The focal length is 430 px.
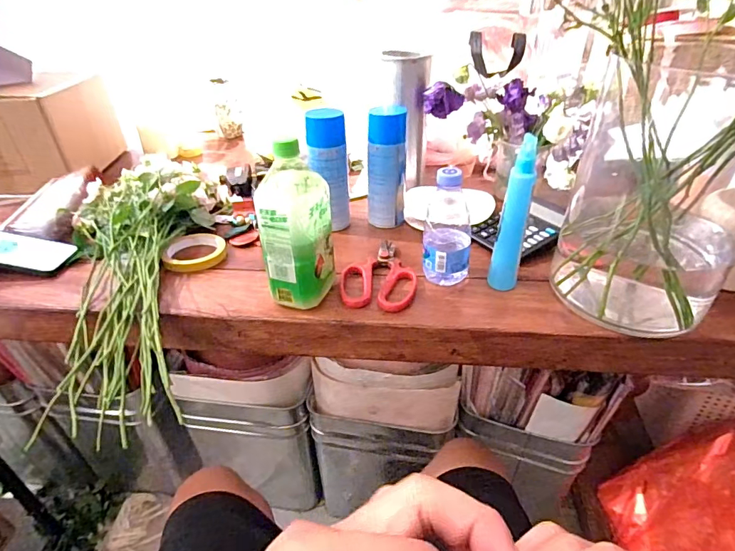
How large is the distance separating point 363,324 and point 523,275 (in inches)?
10.18

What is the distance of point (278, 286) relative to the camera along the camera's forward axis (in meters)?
0.58

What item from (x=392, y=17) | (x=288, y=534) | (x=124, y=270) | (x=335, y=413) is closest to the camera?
(x=288, y=534)

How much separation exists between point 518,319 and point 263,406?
575 mm

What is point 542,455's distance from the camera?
849mm

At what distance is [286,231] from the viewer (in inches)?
20.05

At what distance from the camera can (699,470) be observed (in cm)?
91.2

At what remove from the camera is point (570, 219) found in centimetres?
57.9

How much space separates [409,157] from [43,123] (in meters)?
0.71

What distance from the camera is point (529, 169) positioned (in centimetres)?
53.0

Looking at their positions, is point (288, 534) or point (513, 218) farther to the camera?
point (513, 218)

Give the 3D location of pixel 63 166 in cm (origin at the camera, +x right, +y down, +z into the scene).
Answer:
(-61.5, -22.1, 87.9)

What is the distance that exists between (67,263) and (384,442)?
643mm

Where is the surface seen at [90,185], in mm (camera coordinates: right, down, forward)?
(-497, -162, 780)

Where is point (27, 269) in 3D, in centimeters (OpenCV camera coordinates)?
(-51.4, -0.9, 65.7)

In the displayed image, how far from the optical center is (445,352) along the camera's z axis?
0.57m

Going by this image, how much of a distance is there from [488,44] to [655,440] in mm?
1147

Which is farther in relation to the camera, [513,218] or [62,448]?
[62,448]

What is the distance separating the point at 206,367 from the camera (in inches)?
34.00

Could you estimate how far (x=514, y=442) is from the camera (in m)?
0.86

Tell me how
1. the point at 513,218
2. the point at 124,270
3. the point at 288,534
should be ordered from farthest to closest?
the point at 124,270, the point at 513,218, the point at 288,534

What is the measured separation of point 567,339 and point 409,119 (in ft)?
1.61

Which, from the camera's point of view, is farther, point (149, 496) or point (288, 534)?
point (149, 496)
